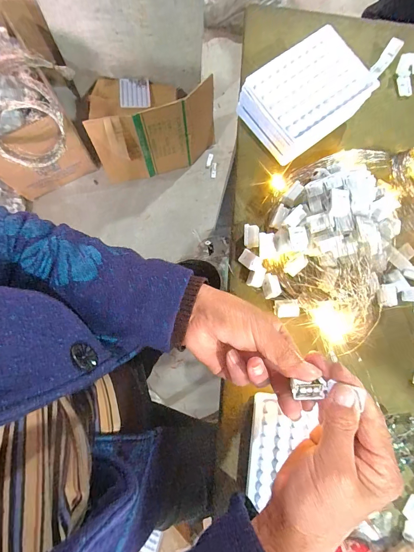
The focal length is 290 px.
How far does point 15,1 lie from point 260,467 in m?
1.243

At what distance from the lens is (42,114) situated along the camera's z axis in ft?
2.520

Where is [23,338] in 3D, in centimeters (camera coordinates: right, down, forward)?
(-12.2, 4.1, 19.5)

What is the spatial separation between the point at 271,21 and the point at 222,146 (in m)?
0.741

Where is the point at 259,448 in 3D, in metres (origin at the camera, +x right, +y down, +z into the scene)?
(0.056, 0.184, 0.313)

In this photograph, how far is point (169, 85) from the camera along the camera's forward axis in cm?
100.5

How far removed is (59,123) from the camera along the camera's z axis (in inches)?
31.00

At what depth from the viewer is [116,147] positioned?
93.2 centimetres

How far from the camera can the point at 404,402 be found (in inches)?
13.43

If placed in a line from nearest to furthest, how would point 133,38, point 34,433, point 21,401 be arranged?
point 21,401 < point 34,433 < point 133,38

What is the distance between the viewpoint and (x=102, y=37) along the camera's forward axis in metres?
0.840

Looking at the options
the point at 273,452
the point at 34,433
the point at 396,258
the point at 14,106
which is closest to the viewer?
the point at 34,433

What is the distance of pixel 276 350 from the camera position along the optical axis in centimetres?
23.8

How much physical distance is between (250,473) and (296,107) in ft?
1.338

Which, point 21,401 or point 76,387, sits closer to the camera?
point 21,401

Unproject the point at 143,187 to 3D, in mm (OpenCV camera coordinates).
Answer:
(-237, -334, 1101)

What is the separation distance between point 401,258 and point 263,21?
0.368 m

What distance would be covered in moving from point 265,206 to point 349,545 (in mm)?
368

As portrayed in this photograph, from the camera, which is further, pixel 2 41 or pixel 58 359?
pixel 2 41

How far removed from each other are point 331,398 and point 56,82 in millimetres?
1232

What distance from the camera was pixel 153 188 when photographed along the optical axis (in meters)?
1.101

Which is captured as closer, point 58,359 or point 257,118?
point 58,359

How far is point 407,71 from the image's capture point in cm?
40.6
